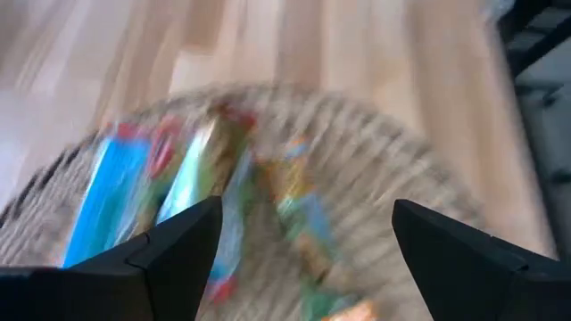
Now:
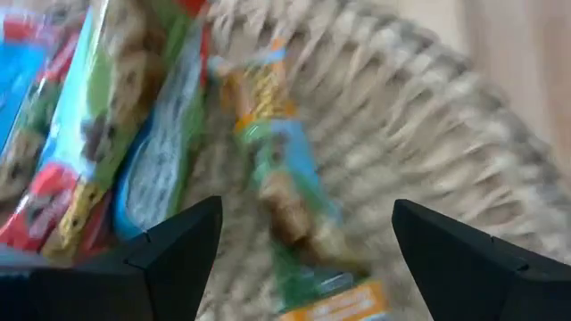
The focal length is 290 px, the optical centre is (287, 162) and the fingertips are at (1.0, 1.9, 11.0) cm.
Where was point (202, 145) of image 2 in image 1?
[251, 208]
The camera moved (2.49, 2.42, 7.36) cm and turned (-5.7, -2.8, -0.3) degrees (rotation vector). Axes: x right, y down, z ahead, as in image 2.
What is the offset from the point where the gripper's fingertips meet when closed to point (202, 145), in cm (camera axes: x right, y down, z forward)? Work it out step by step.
Match in image 1: (251, 208)
Lens distortion: small
Without the rotation = (251, 208) rotated by (5.7, 2.8, 0.3) degrees = (265, 178)
Parallax in x = 265 - 202 = 63 px
Pixels from centre = 265 - 287 = -22 px
Depth = (focal length * move right - pixels from centre * move ahead) / parallax = (290 * 2.49 - (-22) * 7.36) / 63 = (722.1 - (-161.92)) / 63 = 884.02 / 63 = 14.0 cm
Right of the camera = (x - centre x) * depth / focal length = (202 - 287) * 14.0 / 290 = -4.1 cm
Down from the camera = (y - centre y) * depth / focal length = (145 - 162) * 14.0 / 290 = -0.8 cm
Offset = (right, down, depth) - fingertips = (-4.1, -0.8, 14.0) - (1.0, 1.9, 11.0) = (-5.1, -2.7, 3.0) cm
Between the fingers? no
